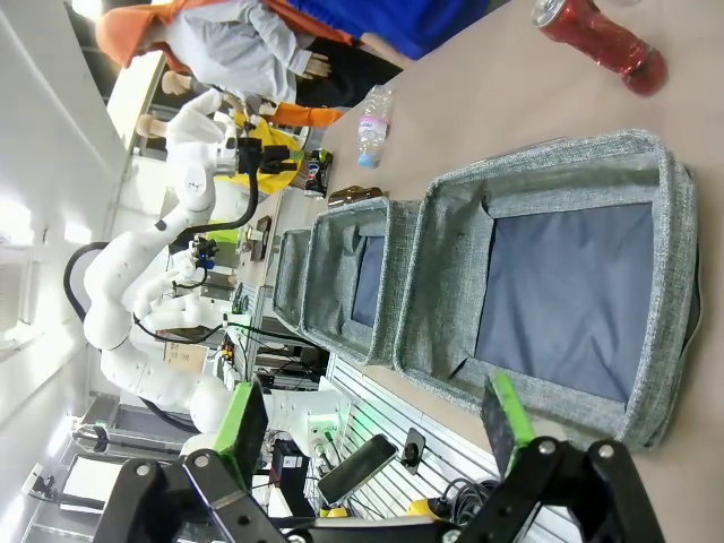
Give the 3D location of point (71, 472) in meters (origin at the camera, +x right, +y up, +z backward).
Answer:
(-2.796, -1.854, -2.919)

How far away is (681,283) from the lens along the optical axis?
0.20 meters

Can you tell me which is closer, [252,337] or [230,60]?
[230,60]

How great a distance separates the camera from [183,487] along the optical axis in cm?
9.3

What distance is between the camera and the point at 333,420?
40.03 inches

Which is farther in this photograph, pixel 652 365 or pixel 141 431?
pixel 141 431

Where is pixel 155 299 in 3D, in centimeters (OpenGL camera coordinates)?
(-132.5, -12.7, -239.8)

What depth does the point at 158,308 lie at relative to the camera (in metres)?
2.41

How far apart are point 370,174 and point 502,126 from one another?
1.270 feet

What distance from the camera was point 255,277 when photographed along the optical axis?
8.311ft

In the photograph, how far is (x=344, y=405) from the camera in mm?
1029

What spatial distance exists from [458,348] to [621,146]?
286 mm

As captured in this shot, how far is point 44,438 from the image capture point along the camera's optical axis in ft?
9.72

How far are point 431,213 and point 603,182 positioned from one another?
19.7 centimetres

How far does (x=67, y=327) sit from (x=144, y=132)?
2.77m

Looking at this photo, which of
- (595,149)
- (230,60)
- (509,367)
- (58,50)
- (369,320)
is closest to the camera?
(595,149)

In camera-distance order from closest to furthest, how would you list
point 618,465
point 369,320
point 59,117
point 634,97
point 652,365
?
1. point 618,465
2. point 652,365
3. point 634,97
4. point 369,320
5. point 59,117

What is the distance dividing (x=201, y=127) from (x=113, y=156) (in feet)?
10.56

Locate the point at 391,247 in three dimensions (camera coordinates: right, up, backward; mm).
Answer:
(35, 39, -493)

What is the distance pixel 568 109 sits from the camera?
14.44 inches

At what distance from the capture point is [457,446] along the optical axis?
629 mm

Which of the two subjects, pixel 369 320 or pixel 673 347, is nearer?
pixel 673 347

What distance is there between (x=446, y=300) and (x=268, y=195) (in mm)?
2484
